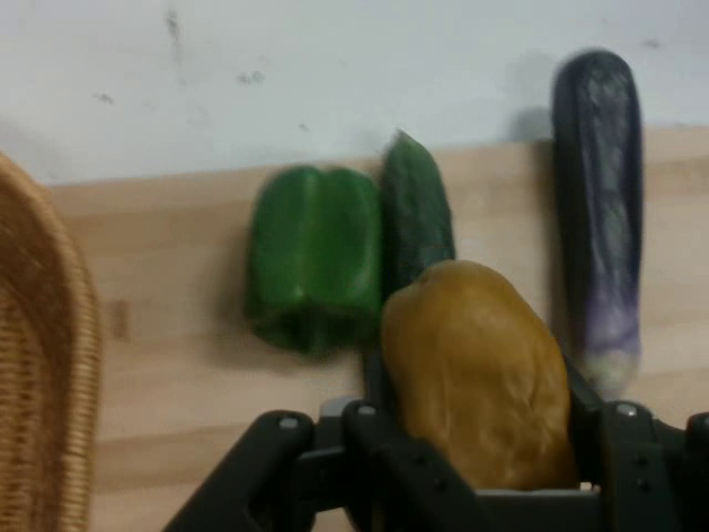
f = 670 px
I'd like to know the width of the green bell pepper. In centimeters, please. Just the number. 6.0
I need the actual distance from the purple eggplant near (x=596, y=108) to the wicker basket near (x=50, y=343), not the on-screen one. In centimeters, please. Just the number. 29.5
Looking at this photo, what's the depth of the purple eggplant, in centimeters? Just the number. 34.6
